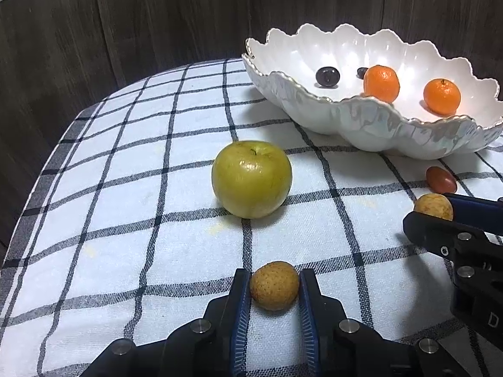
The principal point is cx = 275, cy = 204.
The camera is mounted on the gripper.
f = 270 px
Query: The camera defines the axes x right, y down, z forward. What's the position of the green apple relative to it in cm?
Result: (-1.1, -1.9, 13.9)
